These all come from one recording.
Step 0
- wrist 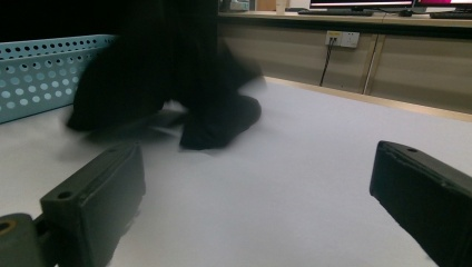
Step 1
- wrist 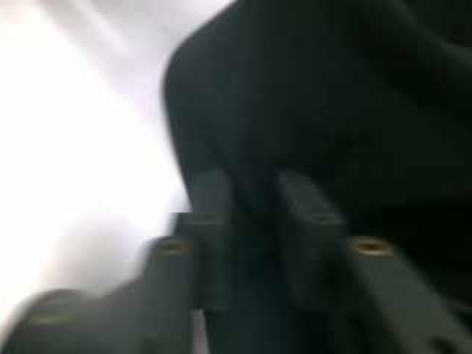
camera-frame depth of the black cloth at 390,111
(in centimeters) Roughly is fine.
14 centimeters.
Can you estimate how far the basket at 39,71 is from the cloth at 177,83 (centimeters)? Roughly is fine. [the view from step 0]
23 centimeters.
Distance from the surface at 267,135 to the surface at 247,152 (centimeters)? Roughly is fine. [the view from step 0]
5 centimeters.
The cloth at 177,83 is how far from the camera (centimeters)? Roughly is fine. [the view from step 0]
28 centimeters.
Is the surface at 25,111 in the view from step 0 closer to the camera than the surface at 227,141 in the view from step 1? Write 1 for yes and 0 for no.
0
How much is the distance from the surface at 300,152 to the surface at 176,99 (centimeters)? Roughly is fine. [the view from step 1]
6 centimeters.
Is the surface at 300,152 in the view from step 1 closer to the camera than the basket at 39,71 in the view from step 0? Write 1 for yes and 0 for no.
1
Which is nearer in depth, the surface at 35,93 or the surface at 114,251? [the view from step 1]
The surface at 114,251.
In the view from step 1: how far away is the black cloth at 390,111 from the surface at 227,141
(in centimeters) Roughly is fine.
7 centimeters.
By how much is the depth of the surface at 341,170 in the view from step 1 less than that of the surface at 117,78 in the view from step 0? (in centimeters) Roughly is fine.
13 centimeters.
